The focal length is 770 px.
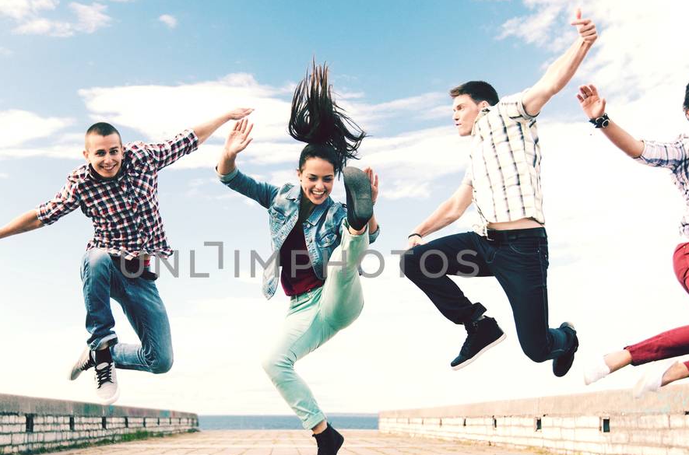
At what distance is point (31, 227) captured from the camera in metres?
2.34

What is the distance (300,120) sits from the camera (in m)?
2.36

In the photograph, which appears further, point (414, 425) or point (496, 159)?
point (414, 425)

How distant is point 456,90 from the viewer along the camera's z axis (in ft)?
8.43

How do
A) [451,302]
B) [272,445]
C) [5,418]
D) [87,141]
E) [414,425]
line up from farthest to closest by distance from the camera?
[414,425]
[272,445]
[5,418]
[451,302]
[87,141]

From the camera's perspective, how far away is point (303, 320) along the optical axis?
2455 millimetres

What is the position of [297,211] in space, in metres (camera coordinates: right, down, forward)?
(-0.14, -0.05, 2.36)

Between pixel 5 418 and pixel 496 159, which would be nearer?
pixel 496 159

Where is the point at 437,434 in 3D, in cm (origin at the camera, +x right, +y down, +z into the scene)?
(266, 595, 2213)

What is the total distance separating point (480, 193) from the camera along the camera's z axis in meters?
2.55

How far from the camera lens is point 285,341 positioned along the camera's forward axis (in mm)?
2477

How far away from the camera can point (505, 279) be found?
2.57m

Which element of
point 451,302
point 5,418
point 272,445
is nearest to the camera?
point 451,302

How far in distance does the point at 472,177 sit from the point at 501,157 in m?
0.11

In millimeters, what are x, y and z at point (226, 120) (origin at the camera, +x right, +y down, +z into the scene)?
(-374, -339, 2445)

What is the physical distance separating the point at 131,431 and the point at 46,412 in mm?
8436

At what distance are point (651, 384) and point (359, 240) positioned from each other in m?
1.07

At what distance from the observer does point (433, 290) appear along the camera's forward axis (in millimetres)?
2646

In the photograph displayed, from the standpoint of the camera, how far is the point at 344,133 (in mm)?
2376

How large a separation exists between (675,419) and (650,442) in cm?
77

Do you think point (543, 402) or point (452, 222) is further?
point (543, 402)

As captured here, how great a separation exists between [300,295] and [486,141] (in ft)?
2.54

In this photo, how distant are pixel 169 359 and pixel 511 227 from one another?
1219 mm
